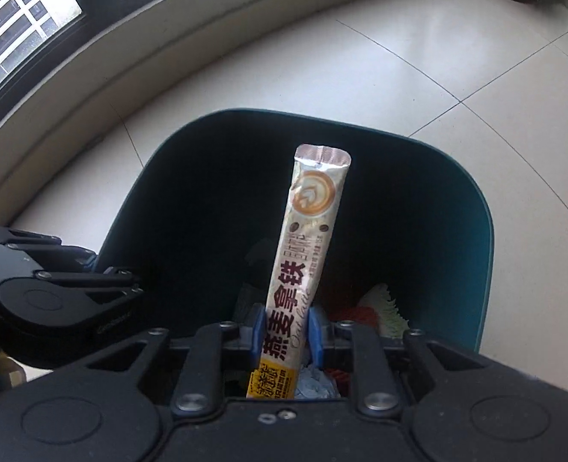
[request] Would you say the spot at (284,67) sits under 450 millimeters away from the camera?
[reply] Nope.
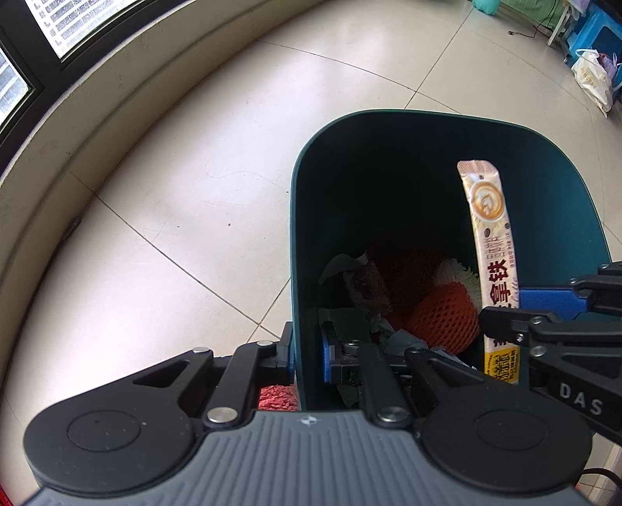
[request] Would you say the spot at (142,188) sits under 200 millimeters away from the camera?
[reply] Nope.
